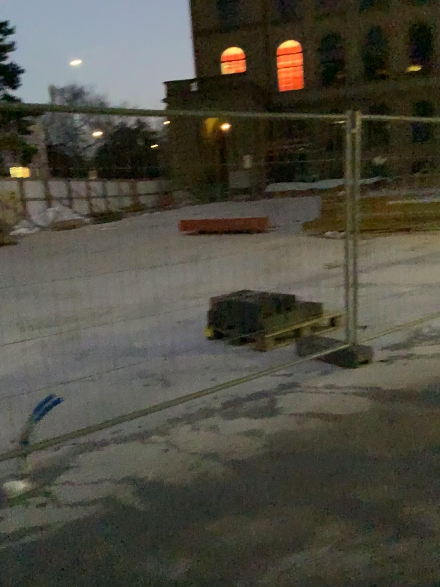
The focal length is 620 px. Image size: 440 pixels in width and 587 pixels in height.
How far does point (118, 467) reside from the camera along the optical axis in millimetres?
3375

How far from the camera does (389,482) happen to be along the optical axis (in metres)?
3.06

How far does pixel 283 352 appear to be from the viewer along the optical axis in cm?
455

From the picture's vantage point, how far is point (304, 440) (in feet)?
11.8

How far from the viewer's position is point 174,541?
2662 mm

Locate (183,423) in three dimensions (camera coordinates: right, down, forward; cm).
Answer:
(-23, 82, 390)

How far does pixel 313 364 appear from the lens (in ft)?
15.5

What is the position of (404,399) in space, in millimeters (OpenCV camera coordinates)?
(1246, 716, 4155)

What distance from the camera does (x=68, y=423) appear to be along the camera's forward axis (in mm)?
3952

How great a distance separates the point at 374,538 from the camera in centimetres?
259

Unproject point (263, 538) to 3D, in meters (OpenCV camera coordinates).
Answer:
(0.19, 1.05, 2.64)

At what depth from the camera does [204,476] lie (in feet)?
10.6
